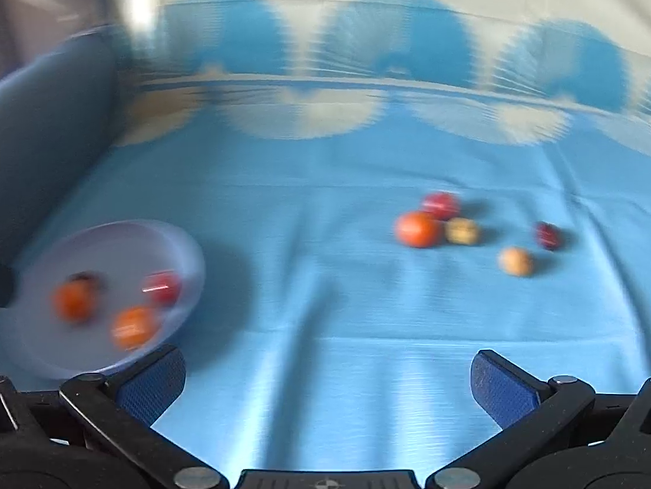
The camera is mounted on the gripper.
Input: For my lab report, what is the width of the orange @ [415, 228]?
(A) 1.8 cm
(B) 2.9 cm
(C) 4.7 cm
Output: C
Input: Can you measure the red fruit @ [442, 207] to the orange @ [415, 228]?
(A) 9.9 cm
(B) 4.9 cm
(C) 2.4 cm
(D) 19.8 cm
Output: B
Input: Estimate the distance between the camera and the red fruit @ [442, 207].
(A) 45.3 cm
(B) 85.7 cm
Output: A
Input: How far off is the orange @ [415, 228] from whoever took this picture?
(A) 25.4 cm
(B) 42.7 cm
(C) 71.8 cm
(D) 120.7 cm
Output: B
